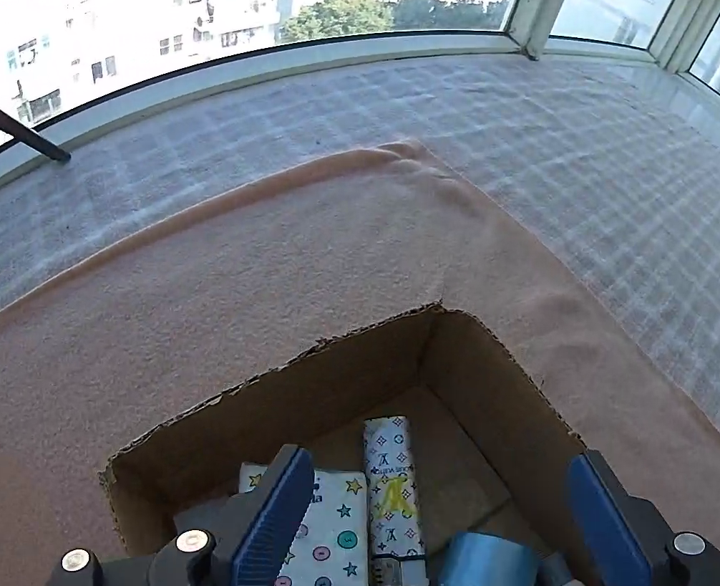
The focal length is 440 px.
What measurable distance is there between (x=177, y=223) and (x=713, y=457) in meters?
0.42

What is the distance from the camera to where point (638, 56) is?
89.6cm

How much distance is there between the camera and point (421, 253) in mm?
303

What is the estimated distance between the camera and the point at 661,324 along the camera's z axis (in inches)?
11.54

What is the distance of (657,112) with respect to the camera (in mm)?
638

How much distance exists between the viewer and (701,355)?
0.911 ft

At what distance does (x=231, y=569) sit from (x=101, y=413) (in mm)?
188

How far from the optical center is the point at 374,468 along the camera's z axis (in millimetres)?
189

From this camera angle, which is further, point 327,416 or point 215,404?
point 327,416

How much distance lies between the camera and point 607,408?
0.777 ft

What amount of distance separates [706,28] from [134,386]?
4.933 feet

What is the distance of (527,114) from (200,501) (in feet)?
1.71

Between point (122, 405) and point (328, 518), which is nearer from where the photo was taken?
point (328, 518)

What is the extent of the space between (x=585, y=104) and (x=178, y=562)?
27.53 inches

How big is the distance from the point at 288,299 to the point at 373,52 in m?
0.41

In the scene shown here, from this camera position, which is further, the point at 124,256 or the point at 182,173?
the point at 182,173

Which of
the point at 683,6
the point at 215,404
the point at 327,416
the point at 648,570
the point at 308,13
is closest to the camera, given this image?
the point at 648,570

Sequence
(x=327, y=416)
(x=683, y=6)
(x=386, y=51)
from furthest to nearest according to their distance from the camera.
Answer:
(x=683, y=6) > (x=386, y=51) > (x=327, y=416)

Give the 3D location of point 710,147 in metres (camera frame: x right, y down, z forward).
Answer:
(0.634, -0.297, 0.601)

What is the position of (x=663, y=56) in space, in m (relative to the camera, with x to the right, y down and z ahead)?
(0.840, -0.736, 0.936)

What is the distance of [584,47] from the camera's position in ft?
2.49

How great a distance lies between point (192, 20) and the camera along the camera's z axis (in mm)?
387

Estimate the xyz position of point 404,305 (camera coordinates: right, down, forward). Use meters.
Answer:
(0.028, 0.008, 0.273)
